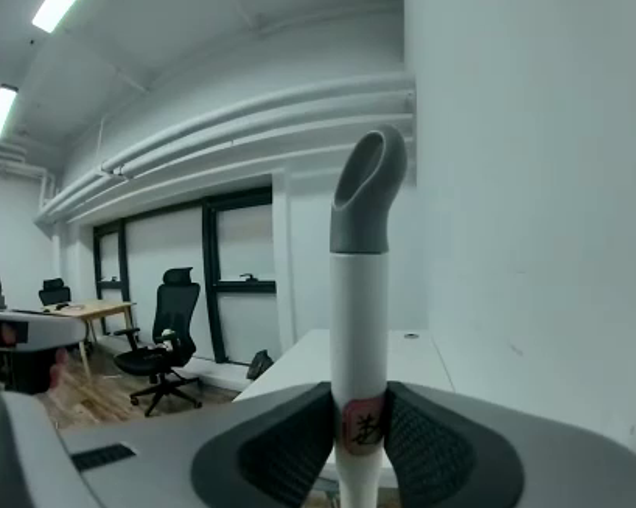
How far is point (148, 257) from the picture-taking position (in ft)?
8.913

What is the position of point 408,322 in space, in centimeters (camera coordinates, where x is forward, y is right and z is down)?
(150.2, 61.5, 47.4)

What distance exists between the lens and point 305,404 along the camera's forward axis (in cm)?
8.5

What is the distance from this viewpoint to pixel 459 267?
20.52 inches

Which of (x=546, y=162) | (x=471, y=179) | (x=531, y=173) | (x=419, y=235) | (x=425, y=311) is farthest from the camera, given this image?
(x=419, y=235)

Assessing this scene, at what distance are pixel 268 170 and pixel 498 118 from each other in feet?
5.759

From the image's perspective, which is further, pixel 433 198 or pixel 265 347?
pixel 265 347

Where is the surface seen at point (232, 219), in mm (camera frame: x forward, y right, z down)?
(2309, -845, -337)

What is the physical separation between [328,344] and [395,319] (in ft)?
2.367

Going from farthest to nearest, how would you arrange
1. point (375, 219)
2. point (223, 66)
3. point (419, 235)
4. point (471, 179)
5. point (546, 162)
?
point (223, 66) → point (419, 235) → point (471, 179) → point (546, 162) → point (375, 219)

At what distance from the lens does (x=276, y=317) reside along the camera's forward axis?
2137 millimetres

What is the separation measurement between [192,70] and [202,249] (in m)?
1.876

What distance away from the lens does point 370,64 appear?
1.480m

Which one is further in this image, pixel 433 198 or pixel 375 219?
pixel 433 198

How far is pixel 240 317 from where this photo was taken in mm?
2283

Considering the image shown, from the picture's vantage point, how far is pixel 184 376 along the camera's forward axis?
2.057 meters

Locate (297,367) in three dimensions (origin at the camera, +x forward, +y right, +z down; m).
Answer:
(0.797, -0.081, 0.403)

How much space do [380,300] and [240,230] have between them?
92.32 inches

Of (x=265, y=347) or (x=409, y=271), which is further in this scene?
(x=265, y=347)

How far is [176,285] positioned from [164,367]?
0.773m

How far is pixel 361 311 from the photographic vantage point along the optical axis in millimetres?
83

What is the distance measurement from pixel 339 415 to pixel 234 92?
7.959 feet

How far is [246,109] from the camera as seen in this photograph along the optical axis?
1291 millimetres
